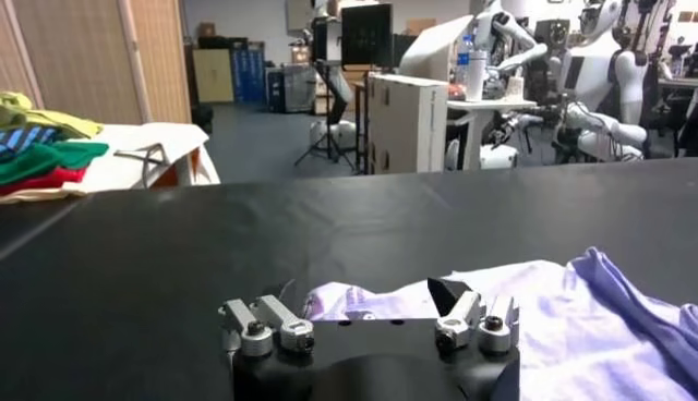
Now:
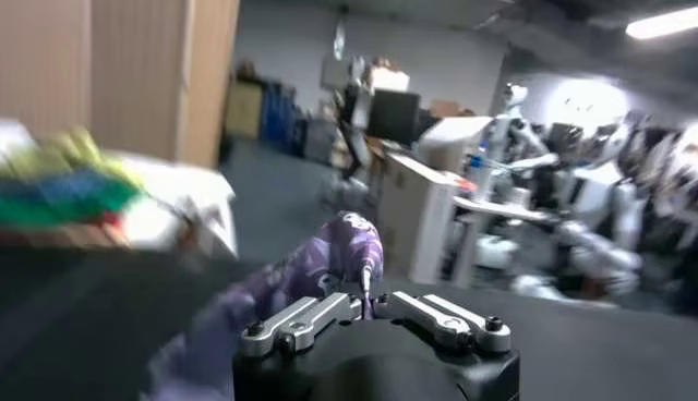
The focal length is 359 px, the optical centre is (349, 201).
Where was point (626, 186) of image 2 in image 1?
[627, 53]
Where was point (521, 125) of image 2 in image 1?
[505, 19]
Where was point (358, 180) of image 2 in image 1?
[345, 120]
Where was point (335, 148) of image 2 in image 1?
[317, 96]
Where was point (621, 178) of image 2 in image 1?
[618, 48]
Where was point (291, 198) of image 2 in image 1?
[282, 153]
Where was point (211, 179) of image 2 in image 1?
[184, 129]
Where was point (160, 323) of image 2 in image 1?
[134, 254]
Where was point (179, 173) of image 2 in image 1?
[146, 129]
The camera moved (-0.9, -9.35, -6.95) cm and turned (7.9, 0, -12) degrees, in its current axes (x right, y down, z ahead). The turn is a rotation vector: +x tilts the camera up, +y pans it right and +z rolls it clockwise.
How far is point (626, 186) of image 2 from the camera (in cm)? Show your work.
Match in image 1: (627, 53)
Lens distortion: small
Without the rotation = (627, 53) rotated by (-7.9, 0, 12) degrees = (636, 165)
Parallax in y = 165 − 186 = -21 px
Pixels from centre = 165 − 201 = -36 px
Depth = (focal length × move down − pixels from centre × move ahead) ÷ parallax = (359 × (-9.35) − (-36) × (-6.95)) ÷ (-21) = (-3356.65 − 250.2) ÷ (-21) = -3606.85 ÷ (-21) = 171.8 cm
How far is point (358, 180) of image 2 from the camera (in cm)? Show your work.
Match in image 1: (345, 120)
Lens distortion: small
Without the rotation = (345, 120) rotated by (-7.9, 0, 12) degrees = (357, 171)
Parallax in y = 171 − 180 = -9 px, too small to triangulate
Depth ≈ 413.1 cm
